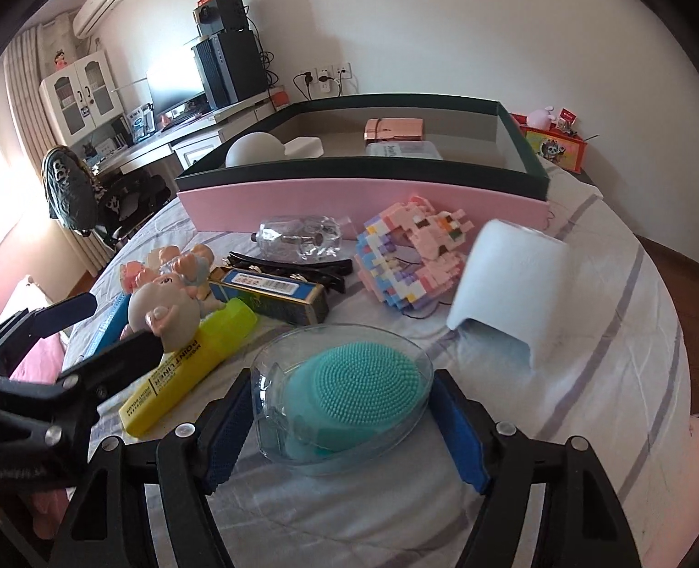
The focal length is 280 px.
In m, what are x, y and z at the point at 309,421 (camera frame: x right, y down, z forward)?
(-0.013, 0.046, 0.086)

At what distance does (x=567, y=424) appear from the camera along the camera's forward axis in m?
0.08

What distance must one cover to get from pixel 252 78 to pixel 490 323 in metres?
1.42

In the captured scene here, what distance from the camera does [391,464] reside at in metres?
0.09

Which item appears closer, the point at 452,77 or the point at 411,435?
the point at 411,435

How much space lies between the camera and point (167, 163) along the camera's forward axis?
1.77 metres

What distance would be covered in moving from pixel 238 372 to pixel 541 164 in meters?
0.20

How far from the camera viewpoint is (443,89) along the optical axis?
1000 millimetres

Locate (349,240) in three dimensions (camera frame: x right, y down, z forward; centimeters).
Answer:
(0.0, -2.9, 18.8)

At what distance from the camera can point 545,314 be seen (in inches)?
3.62

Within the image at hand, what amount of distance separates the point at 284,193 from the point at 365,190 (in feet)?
0.18

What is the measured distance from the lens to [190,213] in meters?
0.23

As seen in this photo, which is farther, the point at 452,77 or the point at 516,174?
the point at 452,77

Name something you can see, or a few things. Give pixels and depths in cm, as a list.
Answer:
- teal silicone brush (355, 391): 9.1 cm

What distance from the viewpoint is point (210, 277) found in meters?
0.16

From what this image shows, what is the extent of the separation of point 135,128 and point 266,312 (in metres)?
2.37

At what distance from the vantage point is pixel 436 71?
946mm

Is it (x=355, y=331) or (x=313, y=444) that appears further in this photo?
(x=355, y=331)
